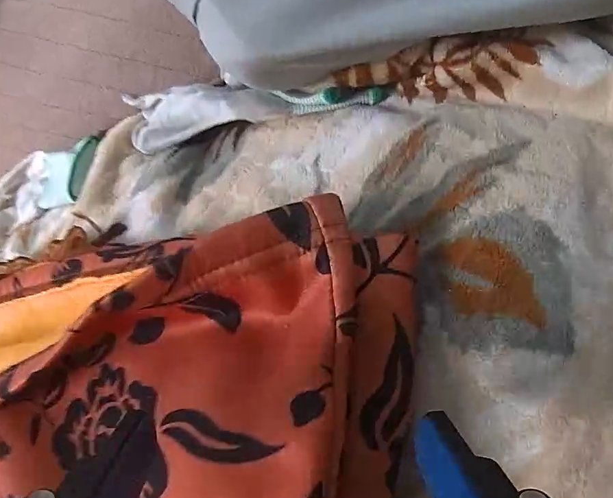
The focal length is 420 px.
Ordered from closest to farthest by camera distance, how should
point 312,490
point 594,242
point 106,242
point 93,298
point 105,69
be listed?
point 312,490
point 594,242
point 93,298
point 106,242
point 105,69

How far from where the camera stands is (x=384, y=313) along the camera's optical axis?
0.484ft

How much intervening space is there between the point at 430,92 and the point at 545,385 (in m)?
0.168

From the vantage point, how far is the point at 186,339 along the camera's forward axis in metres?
0.162

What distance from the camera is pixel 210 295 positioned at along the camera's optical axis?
0.546 feet

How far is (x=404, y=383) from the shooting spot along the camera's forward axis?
0.139 m

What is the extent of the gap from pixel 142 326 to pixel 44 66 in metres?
0.307

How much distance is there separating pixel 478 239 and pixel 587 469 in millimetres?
98

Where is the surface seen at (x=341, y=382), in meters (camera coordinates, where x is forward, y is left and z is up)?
(0.129, -0.012, -0.042)

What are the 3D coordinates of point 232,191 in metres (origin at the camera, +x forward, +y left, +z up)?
(0.244, 0.043, 0.034)

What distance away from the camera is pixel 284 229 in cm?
16.0

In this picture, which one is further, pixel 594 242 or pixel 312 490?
pixel 594 242

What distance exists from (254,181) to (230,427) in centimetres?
14.7

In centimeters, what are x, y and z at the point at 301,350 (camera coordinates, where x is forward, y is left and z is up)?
(14.1, 0.2, -3.4)

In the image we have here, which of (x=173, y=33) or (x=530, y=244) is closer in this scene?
(x=530, y=244)

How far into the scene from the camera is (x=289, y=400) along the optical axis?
0.428ft

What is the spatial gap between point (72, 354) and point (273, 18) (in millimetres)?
178

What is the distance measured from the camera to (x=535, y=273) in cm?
14.5

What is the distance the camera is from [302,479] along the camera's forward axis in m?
0.114

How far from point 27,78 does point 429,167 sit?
14.73 inches

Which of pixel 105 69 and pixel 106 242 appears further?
pixel 105 69

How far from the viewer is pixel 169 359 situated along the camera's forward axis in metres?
0.159

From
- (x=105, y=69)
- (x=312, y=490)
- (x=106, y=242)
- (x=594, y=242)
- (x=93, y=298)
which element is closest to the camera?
(x=312, y=490)
